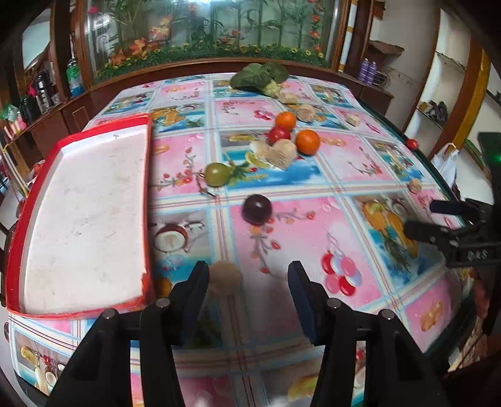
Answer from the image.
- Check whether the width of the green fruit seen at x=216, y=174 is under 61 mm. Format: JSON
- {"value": true}
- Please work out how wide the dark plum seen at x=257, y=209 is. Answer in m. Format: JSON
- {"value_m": 0.027}
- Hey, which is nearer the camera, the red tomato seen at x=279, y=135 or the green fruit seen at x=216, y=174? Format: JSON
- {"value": "green fruit"}
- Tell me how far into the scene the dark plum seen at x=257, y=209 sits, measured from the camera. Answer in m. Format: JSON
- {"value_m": 0.162}
